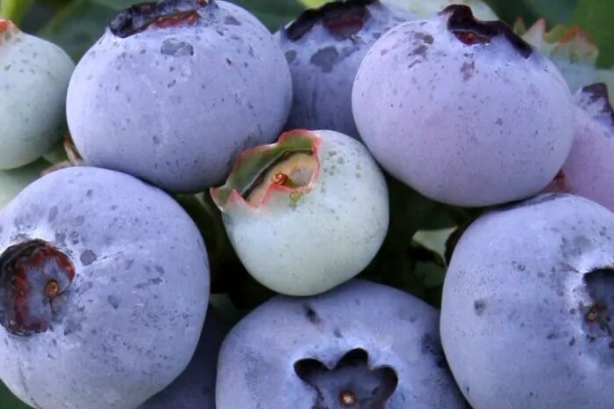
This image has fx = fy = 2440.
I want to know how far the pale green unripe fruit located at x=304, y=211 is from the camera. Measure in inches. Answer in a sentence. Looking through the camera, the pale green unripe fruit located at x=304, y=211 is about 6.4 in away.
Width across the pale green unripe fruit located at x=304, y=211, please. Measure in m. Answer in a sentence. The pale green unripe fruit located at x=304, y=211 measures 0.011 m across.
